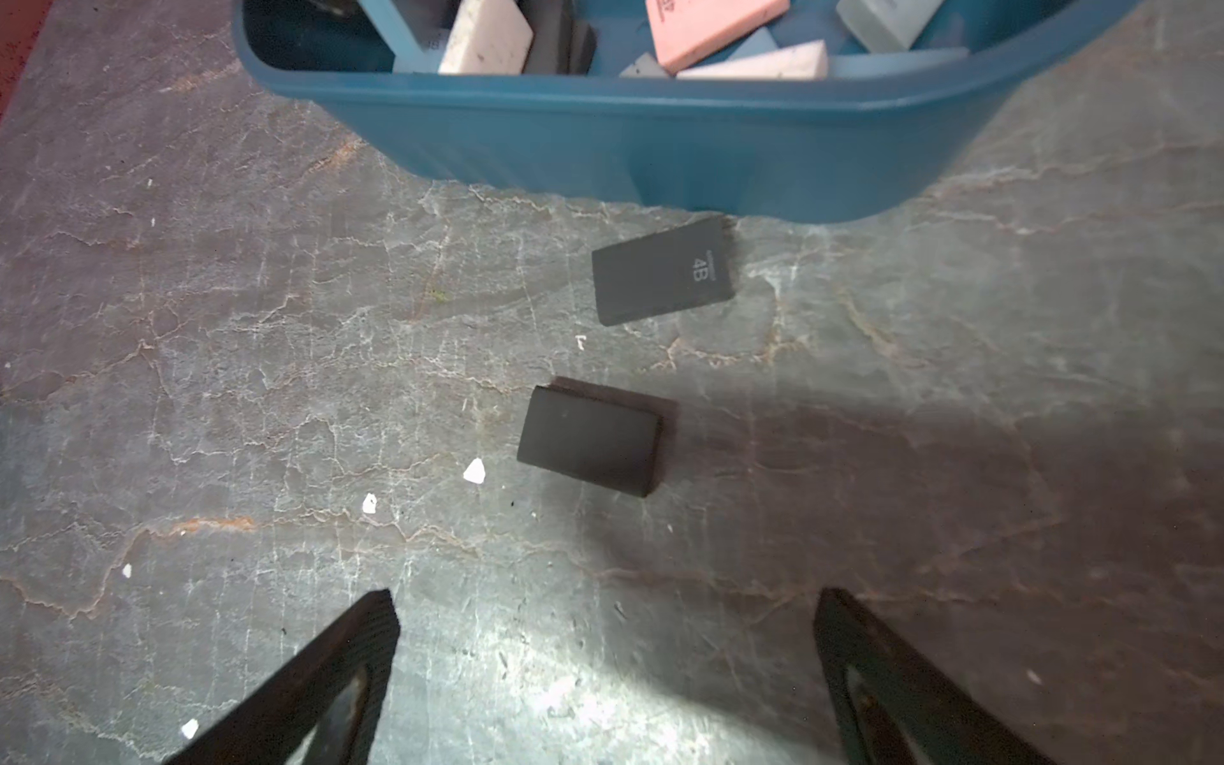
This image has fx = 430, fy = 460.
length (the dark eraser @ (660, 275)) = 4.4 centimeters
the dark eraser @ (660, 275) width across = 2.5 centimeters
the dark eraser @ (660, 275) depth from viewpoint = 14.1 centimeters
